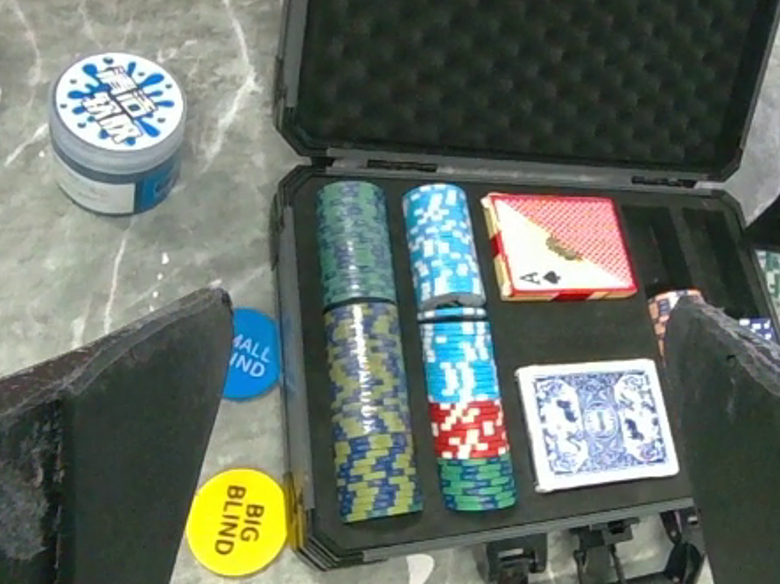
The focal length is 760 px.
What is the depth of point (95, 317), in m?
0.396
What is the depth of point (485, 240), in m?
0.453
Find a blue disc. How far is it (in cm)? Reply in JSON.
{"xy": [250, 379], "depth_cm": 41.0}
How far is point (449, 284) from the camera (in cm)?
41.0
